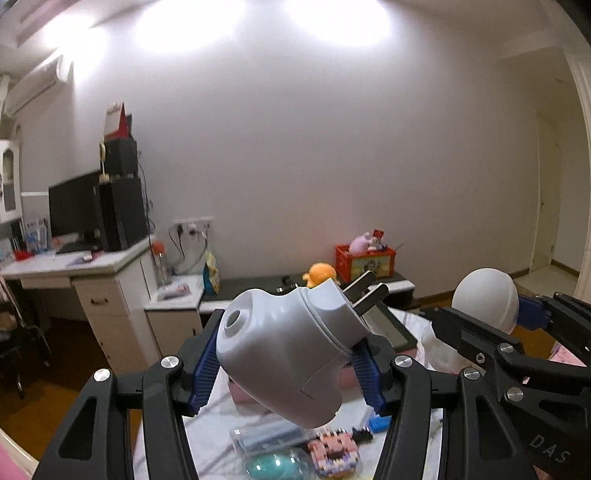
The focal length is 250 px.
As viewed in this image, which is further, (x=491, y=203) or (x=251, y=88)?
(x=491, y=203)

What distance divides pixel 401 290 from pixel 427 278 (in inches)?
26.76

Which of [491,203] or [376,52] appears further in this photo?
[491,203]

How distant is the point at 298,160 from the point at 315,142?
15.2cm

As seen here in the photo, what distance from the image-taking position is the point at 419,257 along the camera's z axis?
1.67 m

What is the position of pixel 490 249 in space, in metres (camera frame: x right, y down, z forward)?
(1.880, 0.063, 1.802)

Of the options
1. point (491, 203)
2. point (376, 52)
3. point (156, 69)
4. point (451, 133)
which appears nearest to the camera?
point (156, 69)

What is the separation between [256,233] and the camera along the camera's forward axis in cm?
143.7

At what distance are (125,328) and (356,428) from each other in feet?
3.63

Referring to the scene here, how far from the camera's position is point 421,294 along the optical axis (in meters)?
1.76

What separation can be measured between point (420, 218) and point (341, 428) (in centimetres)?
164.5

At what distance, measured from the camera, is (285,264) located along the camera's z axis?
151.1 centimetres

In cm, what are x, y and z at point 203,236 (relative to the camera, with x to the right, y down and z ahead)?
(-54.2, -2.6, 137.0)

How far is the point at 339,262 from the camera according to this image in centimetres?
148.1

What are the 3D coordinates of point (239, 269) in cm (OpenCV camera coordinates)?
(-34.5, 17.7, 147.3)

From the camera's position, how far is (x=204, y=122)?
1.23 m

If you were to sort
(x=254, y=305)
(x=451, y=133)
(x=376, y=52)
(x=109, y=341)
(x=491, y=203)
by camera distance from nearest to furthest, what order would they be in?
(x=254, y=305) → (x=109, y=341) → (x=376, y=52) → (x=451, y=133) → (x=491, y=203)

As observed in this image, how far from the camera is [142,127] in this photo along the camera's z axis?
1.16 meters

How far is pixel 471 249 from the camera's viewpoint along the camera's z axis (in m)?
1.75

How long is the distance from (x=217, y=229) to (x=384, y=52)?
1681 mm

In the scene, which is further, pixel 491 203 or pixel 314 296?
pixel 491 203

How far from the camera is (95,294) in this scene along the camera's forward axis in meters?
0.82

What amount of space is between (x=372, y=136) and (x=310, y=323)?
156.9cm
